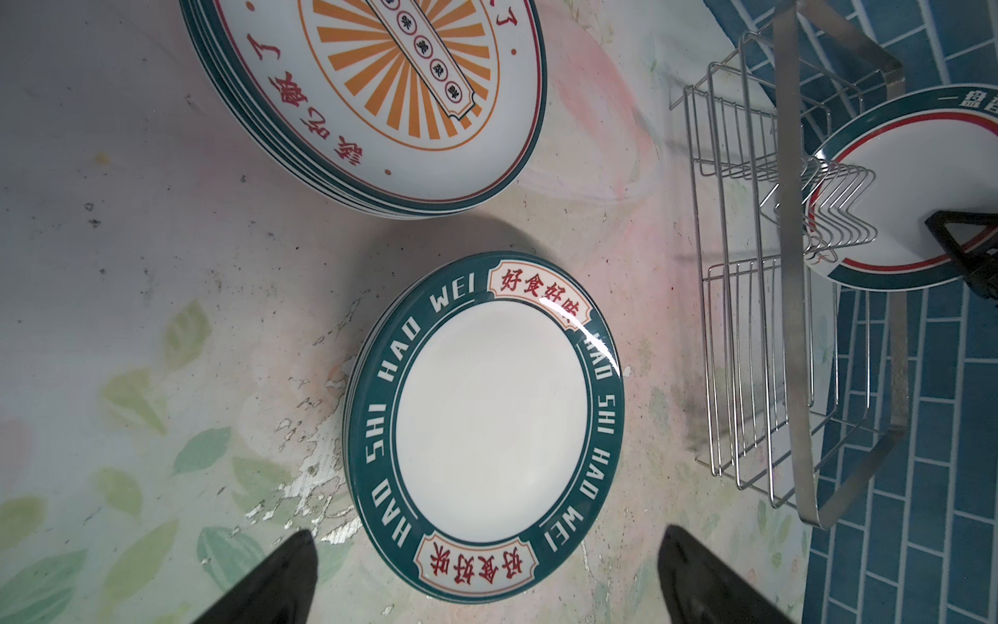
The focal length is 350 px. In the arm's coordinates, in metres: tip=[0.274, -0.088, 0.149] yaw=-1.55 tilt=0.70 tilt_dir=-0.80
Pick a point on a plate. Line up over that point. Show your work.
Plate: at (483, 427)
Going straight down, the gripper lands at: (376, 444)
Offset right in the picture ≈ 0.080 m
Offset up in the picture ≈ -0.007 m, after correcting for the viewing angle (in raw pixels, the point is above the landing spot)
Picture right, in the arm's axes = (cos(yaw), sin(yaw)) = (cos(-1.55), sin(-1.55)) = (0.021, -1.000)
Picture up, in the arm's axes = (-sin(yaw), cos(yaw)) = (1.000, 0.021)
Move = offset right × picture right + offset up × picture up = 0.080 × (0.021, -1.000) + (-0.007) × (1.000, 0.021) = (-0.005, -0.080) m
New position = tip + move = (0.274, -0.088) + (-0.005, -0.080) = (0.269, -0.168) m
Length of the move = √((-0.005)² + (-0.080)²) = 0.080 m
Lined up already (within 0.02 m)? 0.080 ≥ 0.02, so no
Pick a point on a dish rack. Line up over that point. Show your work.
Dish rack: at (791, 209)
Going straight down, the gripper lands at: (376, 444)
Offset right in the picture ≈ 0.289 m
Offset up in the picture ≈ 0.143 m
Picture right, in the arm's axes = (cos(yaw), sin(yaw)) = (cos(-1.55), sin(-1.55)) = (0.021, -1.000)
Picture up, in the arm's axes = (-sin(yaw), cos(yaw)) = (1.000, 0.021)
Move = offset right × picture right + offset up × picture up = 0.289 × (0.021, -1.000) + 0.143 × (1.000, 0.021) = (0.149, -0.286) m
New position = tip + move = (0.274, -0.088) + (0.149, -0.286) = (0.423, -0.374) m
Length of the move = √(0.149² + (-0.286)²) = 0.322 m
Lined up already (within 0.02 m)? 0.322 ≥ 0.02, so no
